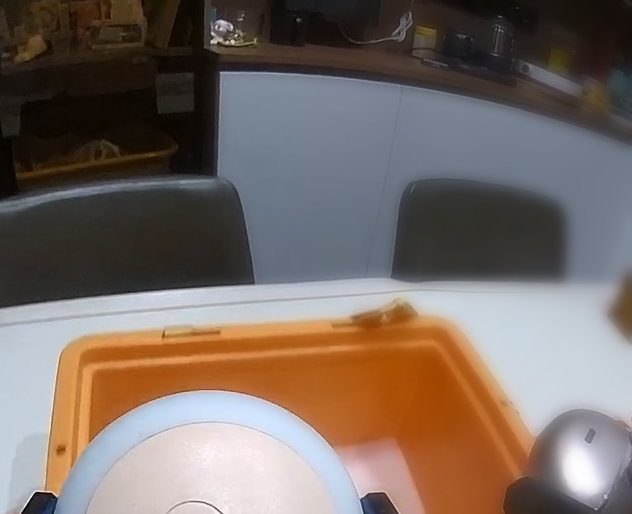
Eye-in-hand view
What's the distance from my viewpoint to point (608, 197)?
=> 58.7 inches.
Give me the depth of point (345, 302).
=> 25.2 inches.
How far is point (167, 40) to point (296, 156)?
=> 13.9 inches.
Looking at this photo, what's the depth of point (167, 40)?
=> 35.3 inches.
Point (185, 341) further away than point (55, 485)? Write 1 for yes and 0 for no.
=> 1
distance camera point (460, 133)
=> 44.3 inches.
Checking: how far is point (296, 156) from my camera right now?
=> 39.0 inches.
